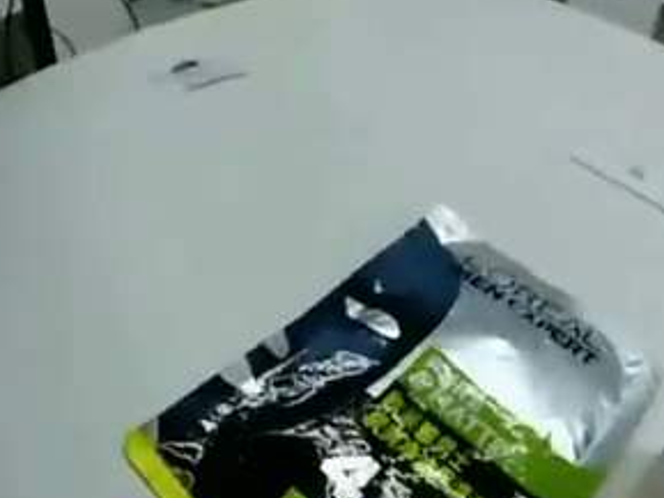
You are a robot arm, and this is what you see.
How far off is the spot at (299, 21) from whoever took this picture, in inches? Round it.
~18 inches.
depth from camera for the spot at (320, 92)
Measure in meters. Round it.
~0.32 meters.
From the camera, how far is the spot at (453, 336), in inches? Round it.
~6 inches.
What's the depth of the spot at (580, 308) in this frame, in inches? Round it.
~7 inches.
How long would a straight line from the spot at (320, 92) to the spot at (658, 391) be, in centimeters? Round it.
~27 centimeters.
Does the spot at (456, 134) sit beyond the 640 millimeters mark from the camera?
No.
